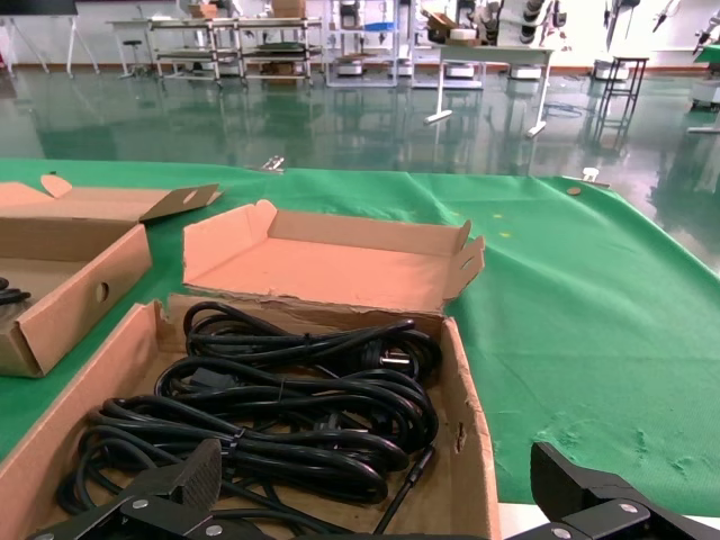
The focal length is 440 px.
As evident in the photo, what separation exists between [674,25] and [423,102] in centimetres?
265.7

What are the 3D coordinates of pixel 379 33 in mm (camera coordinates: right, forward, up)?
(184, 4602, 2510)

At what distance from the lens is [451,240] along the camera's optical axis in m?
0.49

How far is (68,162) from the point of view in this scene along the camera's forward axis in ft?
2.62

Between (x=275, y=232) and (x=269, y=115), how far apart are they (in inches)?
140.26

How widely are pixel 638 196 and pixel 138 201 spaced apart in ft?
8.00

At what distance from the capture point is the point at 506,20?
8.718ft

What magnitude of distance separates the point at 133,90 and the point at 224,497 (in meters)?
5.53

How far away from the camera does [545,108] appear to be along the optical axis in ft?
12.13

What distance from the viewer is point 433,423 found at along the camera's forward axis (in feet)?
0.90

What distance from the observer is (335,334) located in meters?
0.32

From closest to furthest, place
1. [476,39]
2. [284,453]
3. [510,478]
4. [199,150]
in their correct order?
[284,453] < [510,478] < [476,39] < [199,150]

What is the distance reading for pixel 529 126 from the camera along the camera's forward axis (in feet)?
10.71

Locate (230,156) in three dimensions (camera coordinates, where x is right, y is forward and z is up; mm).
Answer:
(-892, 2971, 778)

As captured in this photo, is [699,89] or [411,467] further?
[699,89]

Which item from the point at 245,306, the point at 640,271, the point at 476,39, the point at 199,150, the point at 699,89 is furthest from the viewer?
the point at 699,89

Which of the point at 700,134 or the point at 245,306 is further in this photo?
the point at 700,134

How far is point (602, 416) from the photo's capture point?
302 mm

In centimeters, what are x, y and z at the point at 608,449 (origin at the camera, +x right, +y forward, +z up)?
(15.7, 27.9, -11.4)

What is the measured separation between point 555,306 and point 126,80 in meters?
6.11

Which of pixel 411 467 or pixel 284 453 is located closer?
pixel 284 453

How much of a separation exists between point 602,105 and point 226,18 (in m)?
3.85

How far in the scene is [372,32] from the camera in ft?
14.93
